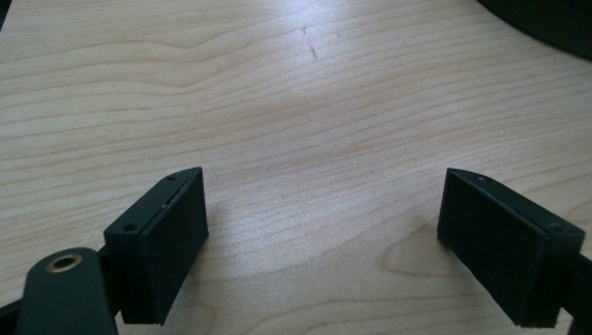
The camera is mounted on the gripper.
camera range to point <203, 97> = 132mm
distance camera to point <35, 117> = 126mm
depth at point <346, 309> = 92mm
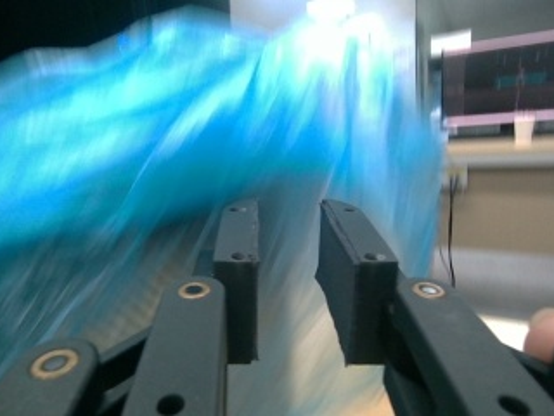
camera range to point <461, 158> = 1470mm
distance camera to point <435, 323> = 63mm
depth at point <546, 151> = 1356mm
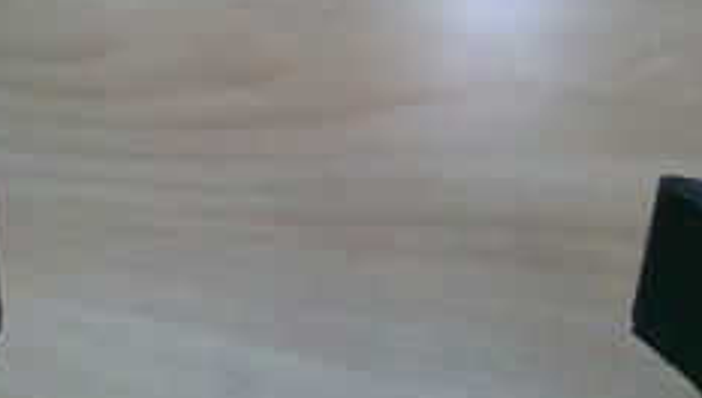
camera range to point <284, 25> = 201mm
distance camera to point <61, 170> = 166mm
depth at point <564, 155> = 174mm
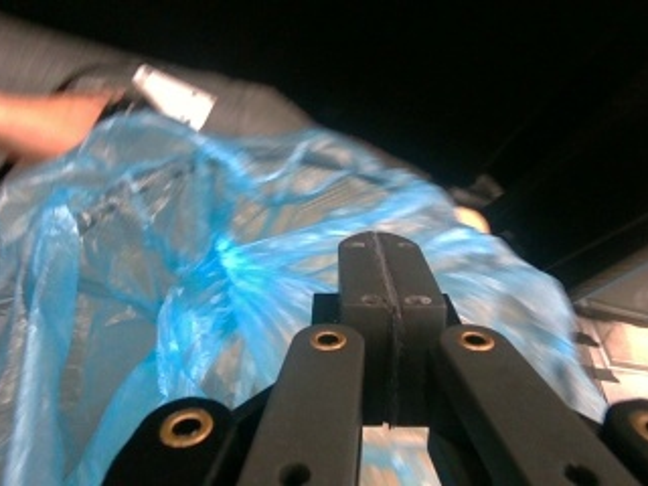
camera range to point <450, 140> = 1548mm
distance camera to point <179, 59> = 1283mm
depth at point <592, 163> = 1334mm
